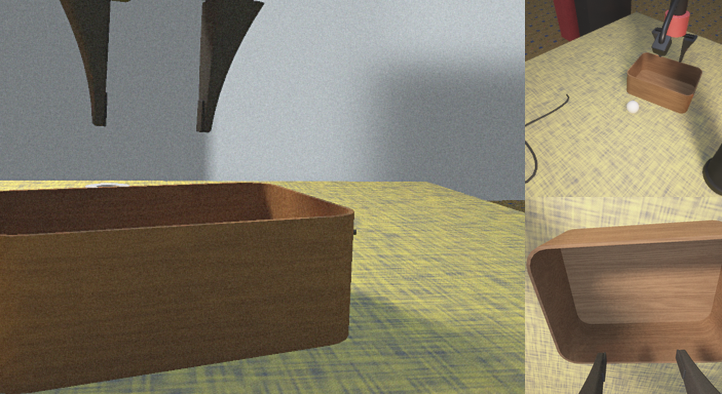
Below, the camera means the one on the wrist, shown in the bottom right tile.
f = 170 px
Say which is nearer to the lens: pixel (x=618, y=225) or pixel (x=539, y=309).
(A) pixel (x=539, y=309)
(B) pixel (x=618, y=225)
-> (B)
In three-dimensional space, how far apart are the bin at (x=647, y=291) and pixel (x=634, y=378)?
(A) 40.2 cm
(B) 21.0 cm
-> (B)
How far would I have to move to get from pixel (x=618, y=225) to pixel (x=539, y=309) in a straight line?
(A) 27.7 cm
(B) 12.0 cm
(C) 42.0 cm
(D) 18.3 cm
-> (D)
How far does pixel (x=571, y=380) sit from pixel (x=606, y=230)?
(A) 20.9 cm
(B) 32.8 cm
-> (B)
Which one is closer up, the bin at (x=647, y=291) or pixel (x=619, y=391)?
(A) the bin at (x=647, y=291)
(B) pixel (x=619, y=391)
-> (A)
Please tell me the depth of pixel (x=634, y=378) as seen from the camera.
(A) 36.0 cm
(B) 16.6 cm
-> (A)
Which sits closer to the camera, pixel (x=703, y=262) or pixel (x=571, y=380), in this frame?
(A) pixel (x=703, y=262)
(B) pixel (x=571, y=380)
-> (A)
